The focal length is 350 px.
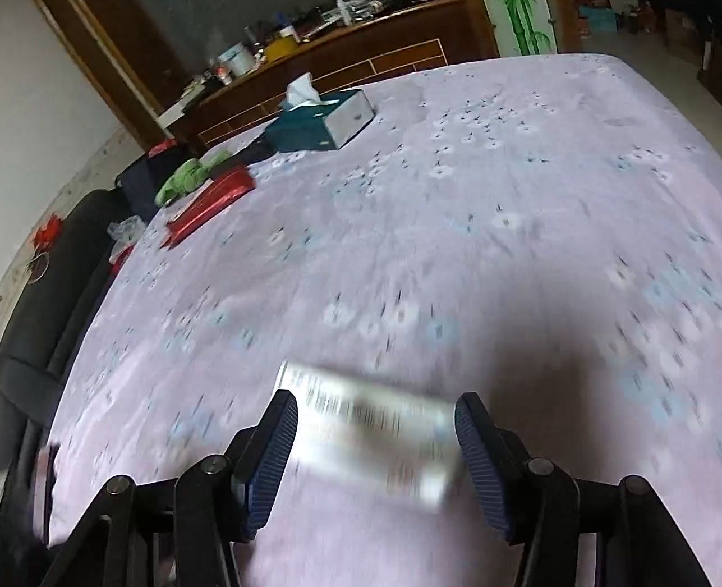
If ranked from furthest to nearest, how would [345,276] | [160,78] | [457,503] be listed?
[160,78] → [345,276] → [457,503]

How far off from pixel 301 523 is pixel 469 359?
133 mm

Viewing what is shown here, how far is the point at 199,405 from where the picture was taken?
0.811ft

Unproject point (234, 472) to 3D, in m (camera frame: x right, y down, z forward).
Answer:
(-0.032, 0.044, 0.073)

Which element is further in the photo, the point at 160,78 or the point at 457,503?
the point at 160,78

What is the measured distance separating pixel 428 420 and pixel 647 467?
11.9 cm

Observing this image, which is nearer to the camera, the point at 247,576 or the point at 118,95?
the point at 247,576

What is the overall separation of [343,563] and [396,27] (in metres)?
1.009

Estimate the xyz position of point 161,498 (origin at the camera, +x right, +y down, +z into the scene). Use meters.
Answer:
(-0.051, 0.050, 0.065)

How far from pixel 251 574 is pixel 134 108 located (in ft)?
5.690

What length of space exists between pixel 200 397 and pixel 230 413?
0.142 ft

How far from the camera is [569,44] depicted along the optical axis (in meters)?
0.648

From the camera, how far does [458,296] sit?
20.9 cm

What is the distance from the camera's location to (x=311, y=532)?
155 millimetres

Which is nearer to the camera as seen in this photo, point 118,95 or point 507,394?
point 507,394

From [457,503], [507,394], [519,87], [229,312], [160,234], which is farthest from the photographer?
[160,234]

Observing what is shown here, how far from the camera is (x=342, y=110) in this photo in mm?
386

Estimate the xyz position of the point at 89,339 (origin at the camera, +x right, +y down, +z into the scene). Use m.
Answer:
(-0.460, 0.070, 0.444)

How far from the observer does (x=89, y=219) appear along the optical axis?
3.363 ft

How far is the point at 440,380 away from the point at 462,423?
0.077 metres

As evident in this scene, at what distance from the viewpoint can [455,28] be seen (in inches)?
26.66

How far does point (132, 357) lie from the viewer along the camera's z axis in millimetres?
339

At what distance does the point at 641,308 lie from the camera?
0.485 ft
